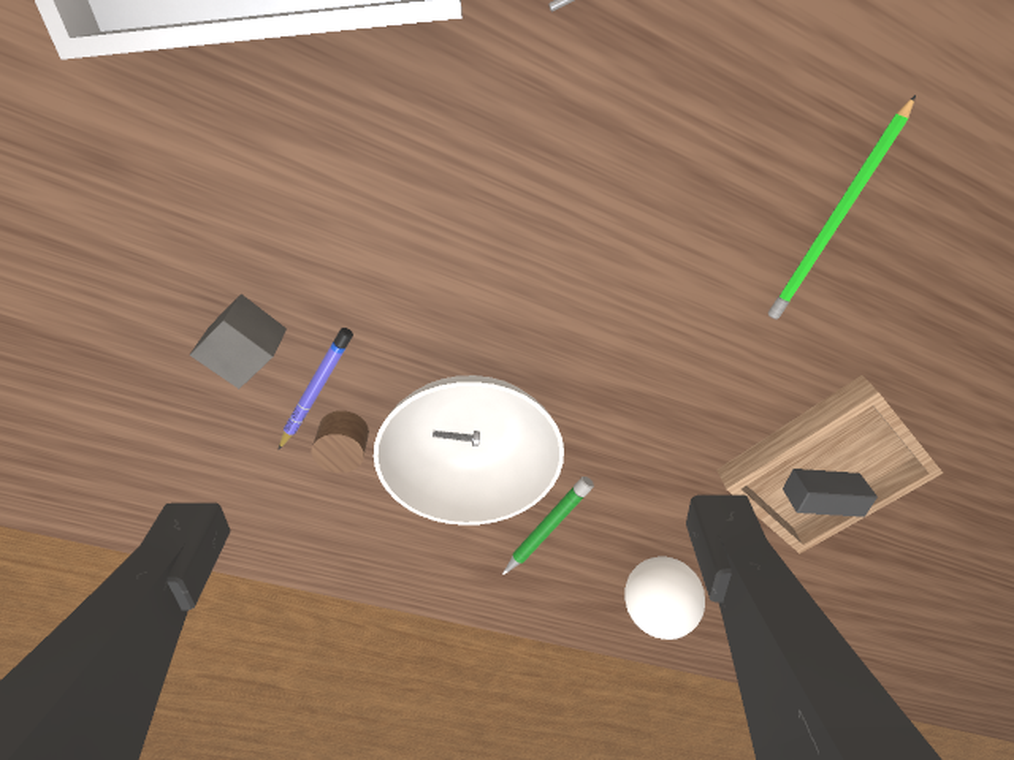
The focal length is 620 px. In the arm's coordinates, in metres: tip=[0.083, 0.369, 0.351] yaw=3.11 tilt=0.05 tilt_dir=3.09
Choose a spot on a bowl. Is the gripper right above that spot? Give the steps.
Bowl: pixel (461, 467)
Where the gripper would land: (464, 138)
Gap right in the image ≈ -0.014 m
Gap up in the image ≈ -0.237 m
Image right, in the arm's axes = (cos(yaw), sin(yaw)) = (cos(3.11), sin(3.11)) = (-1.000, 0.032)
Image up, in the arm's axes = (-sin(yaw), cos(yaw)) = (-0.032, -1.000)
Move = gap right · image right + gap up · image up = -0.014 · (-1.000, 0.032) + (-0.237) · (-0.032, -1.000) = (0.022, 0.237) m
New position = tip + move = (0.083, 0.369) + (0.022, 0.237) = (0.105, 0.606) m
Distance to move = √(0.022² + 0.237²) = 0.238 m
Lined up (within 0.02 m)? 0.238 ≥ 0.02, so no
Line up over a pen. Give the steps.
Pen: pixel (316, 383)
Where the gripper would land: (464, 138)
Gap right in the image ≈ -0.107 m
Gap up in the image ≈ -0.153 m
Image right, in the arm's axes = (cos(yaw), sin(yaw)) = (cos(3.11), sin(3.11)) = (-1.000, 0.032)
Image up, in the arm's axes = (-sin(yaw), cos(yaw)) = (-0.032, -1.000)
Move = gap right · image right + gap up · image up = -0.107 · (-1.000, 0.032) + (-0.153) · (-0.032, -1.000) = (0.112, 0.150) m
New position = tip + move = (0.083, 0.369) + (0.112, 0.150) = (0.195, 0.519) m
Distance to move = √(0.112² + 0.150²) = 0.187 m
Lined up to begin with (within 0.02 m)? 0.187 ≥ 0.02, so no
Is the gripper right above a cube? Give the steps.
Cube: pixel (240, 342)
Where the gripper would land: (464, 138)
Gap right in the image ≈ -0.138 m
Gap up in the image ≈ -0.104 m
Image right, in the arm's axes = (cos(yaw), sin(yaw)) = (cos(3.11), sin(3.11)) = (-1.000, 0.032)
Image up, in the arm's axes = (-sin(yaw), cos(yaw)) = (-0.032, -1.000)
Move = gap right · image right + gap up · image up = -0.138 · (-1.000, 0.032) + (-0.104) · (-0.032, -1.000) = (0.141, 0.100) m
New position = tip + move = (0.083, 0.369) + (0.141, 0.100) = (0.224, 0.469) m
Distance to move = √(0.141² + 0.100²) = 0.173 m
Lined up (within 0.02 m)? 0.173 ≥ 0.02, so no
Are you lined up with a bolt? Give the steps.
Bolt: pixel (458, 436)
Where the gripper would land: (464, 138)
Gap right in the image ≈ -0.015 m
Gap up in the image ≈ -0.202 m
Image right, in the arm's axes = (cos(yaw), sin(yaw)) = (cos(3.11), sin(3.11)) = (-1.000, 0.032)
Image up, in the arm's axes = (-sin(yaw), cos(yaw)) = (-0.032, -1.000)
Move = gap right · image right + gap up · image up = -0.015 · (-1.000, 0.032) + (-0.202) · (-0.032, -1.000) = (0.021, 0.202) m
New position = tip + move = (0.083, 0.369) + (0.021, 0.202) = (0.104, 0.571) m
Distance to move = √(0.021² + 0.202²) = 0.203 m
Lined up (within 0.02 m)? 0.203 ≥ 0.02, so no
